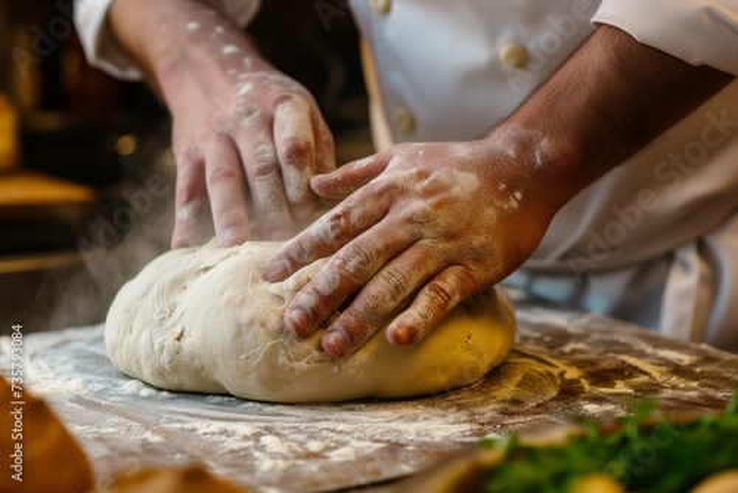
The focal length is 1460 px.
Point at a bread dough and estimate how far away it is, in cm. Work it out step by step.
Pixel: (256, 346)
Endpoints: (108, 316), (504, 357)
Span in pixels = √((504 − 108)² + (357 − 316)²) = 398 px
True span ≈ 26.0 cm
Distance from the camera = focal length × true span / span in pixels = 1460 × 26.0 / 398 = 95.4 cm
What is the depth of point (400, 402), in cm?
94.9
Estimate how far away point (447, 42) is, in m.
1.151
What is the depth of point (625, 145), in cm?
97.7
